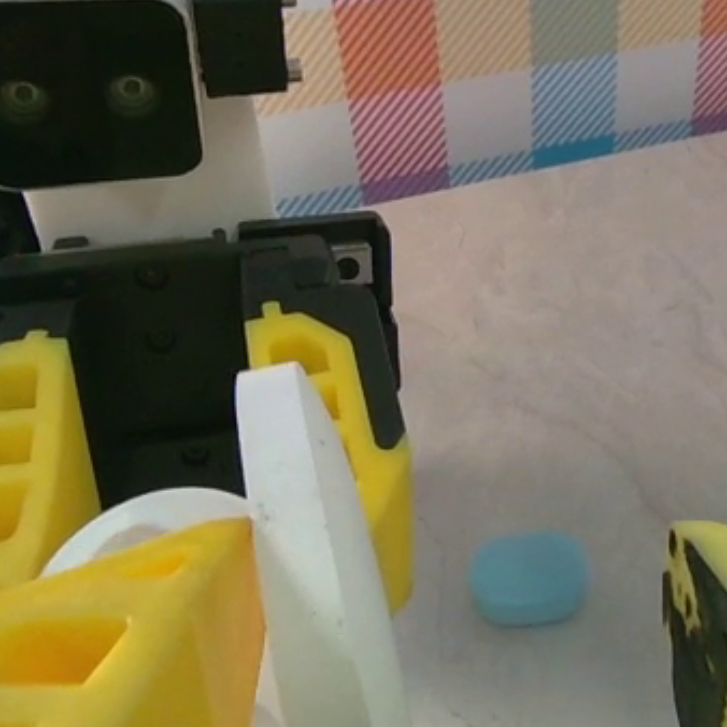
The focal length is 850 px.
Q: lateral offset of the light blue case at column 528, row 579 from the end effector's fingertips.
Answer:
Right 3.4 cm.
In this picture, how far from the camera is the light blue case?
Answer:
Around 41.3 cm.
What's the vertical misalignment between the gripper heading and the light blue case, seen in the wrist cam?
Answer:
Down 25.6 cm.
